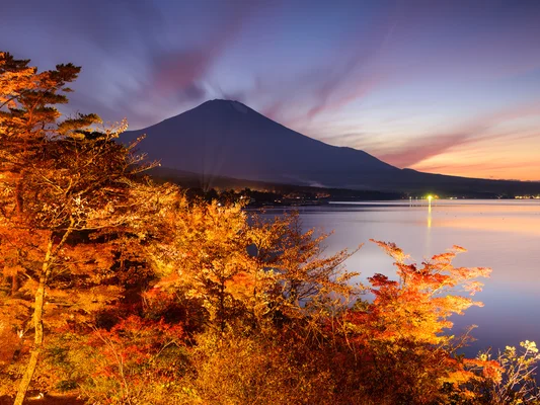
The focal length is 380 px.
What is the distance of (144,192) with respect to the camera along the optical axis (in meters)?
17.5

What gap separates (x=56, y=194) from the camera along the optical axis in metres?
10.4

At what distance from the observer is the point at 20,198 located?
12633 millimetres

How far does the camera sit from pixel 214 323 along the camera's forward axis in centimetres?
1132

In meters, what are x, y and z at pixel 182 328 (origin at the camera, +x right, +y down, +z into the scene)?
(-2.79, 4.04, 12.34)

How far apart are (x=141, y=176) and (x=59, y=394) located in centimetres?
1435

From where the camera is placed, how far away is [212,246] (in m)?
12.7

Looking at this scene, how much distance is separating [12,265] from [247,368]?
8.59 meters

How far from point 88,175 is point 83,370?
539 cm

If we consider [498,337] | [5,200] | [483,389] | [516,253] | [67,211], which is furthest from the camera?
[516,253]

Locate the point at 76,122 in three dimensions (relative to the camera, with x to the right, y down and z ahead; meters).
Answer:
(-7.28, -3.03, 14.60)

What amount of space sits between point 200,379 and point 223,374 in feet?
2.55

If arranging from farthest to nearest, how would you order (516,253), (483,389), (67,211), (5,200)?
(516,253) → (5,200) → (483,389) → (67,211)

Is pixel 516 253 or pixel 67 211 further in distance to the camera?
pixel 516 253

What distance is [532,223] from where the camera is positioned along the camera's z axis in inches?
2752

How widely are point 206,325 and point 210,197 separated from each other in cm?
5617

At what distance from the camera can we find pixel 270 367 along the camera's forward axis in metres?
7.64

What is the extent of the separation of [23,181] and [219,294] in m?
7.22

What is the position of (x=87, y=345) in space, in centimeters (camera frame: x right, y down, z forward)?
(-515, 405, 1094)

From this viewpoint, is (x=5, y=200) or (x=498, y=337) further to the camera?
(x=498, y=337)

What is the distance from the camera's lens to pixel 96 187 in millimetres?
14922

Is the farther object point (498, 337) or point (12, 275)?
point (498, 337)

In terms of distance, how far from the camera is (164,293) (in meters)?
14.5
